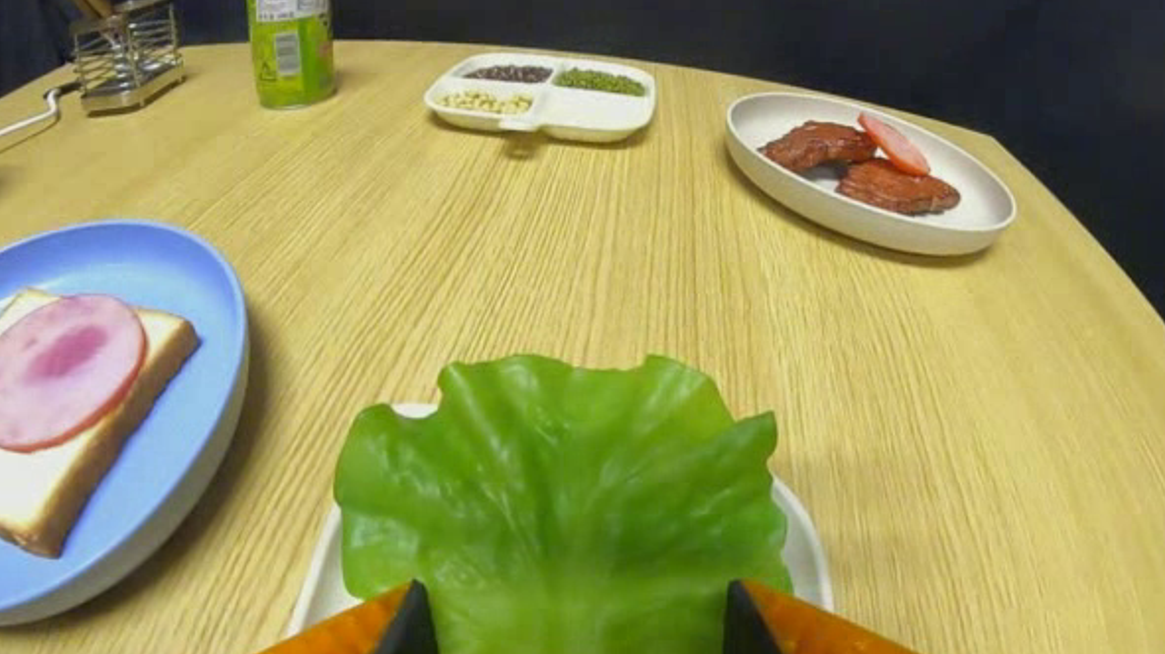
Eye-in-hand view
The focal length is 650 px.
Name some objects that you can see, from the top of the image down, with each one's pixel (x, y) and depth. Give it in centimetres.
white divided dish: [574, 115], 40.8 cm
brown meat patty: [809, 146], 37.0 cm
brown meat patty: [880, 184], 36.4 cm
white plate: [986, 207], 36.8 cm

